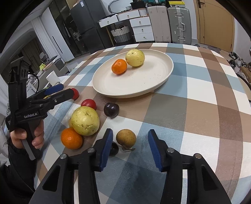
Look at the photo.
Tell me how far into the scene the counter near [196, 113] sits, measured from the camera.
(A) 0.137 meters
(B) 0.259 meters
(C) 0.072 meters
A
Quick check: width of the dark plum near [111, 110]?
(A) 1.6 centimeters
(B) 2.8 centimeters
B
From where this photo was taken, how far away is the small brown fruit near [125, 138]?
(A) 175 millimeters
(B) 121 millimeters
B
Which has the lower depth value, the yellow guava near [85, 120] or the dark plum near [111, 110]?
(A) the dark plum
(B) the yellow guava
B
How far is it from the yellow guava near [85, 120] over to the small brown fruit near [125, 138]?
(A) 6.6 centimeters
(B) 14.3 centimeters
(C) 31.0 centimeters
A
